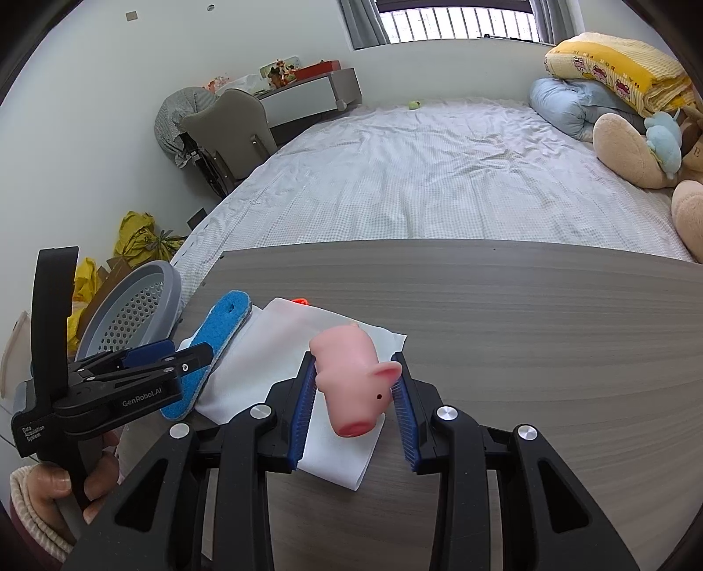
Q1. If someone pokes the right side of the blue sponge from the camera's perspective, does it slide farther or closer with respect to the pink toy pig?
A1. farther

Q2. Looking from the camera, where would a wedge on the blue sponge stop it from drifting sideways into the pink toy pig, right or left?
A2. right

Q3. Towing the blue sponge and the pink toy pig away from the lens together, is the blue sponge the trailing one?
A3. no

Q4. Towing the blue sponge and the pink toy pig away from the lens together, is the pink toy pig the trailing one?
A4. yes

